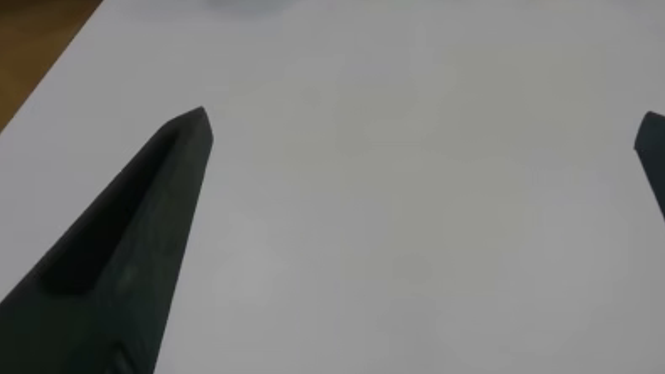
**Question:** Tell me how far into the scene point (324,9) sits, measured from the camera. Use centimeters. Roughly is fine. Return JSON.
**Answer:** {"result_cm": 44}

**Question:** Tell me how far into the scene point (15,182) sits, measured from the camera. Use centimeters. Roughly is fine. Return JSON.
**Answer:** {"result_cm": 33}

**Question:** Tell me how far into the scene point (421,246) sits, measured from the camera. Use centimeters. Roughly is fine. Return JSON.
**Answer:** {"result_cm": 27}

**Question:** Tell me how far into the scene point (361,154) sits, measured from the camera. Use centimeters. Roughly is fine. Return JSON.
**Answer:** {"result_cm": 32}

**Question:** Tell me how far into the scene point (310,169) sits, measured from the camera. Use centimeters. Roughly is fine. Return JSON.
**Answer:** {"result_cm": 32}

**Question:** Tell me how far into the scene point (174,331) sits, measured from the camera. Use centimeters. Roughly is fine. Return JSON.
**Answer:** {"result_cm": 25}

